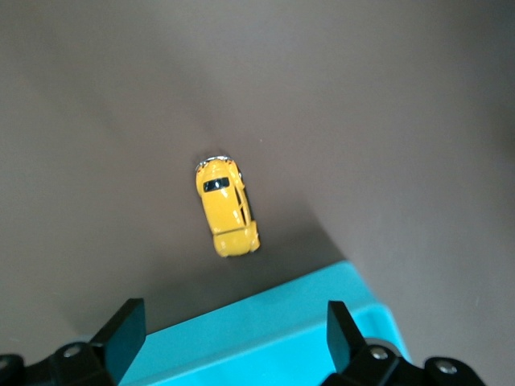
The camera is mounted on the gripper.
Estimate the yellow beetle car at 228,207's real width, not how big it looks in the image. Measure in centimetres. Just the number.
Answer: 4.7
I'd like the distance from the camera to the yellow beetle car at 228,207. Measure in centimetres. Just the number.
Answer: 31.0
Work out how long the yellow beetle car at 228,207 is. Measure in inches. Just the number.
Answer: 4.3
